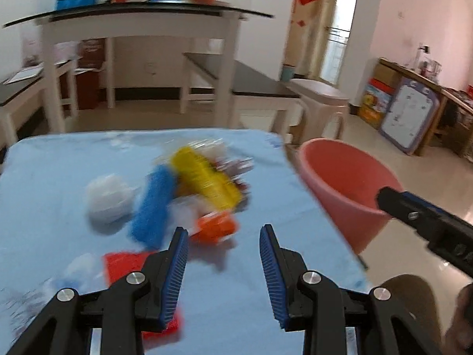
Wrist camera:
Query: Do you see a yellow wrapper anywhere? Yes or no?
Result: Yes.
Query: Locate the bucket and estimate the distance from the camera (centimetres).
Result: (345, 186), 49.7 centimetres
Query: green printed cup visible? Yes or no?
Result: No.
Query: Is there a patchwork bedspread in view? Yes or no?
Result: No.
Query: Where in the image can you see the blue tablecloth?
Result: (38, 186)
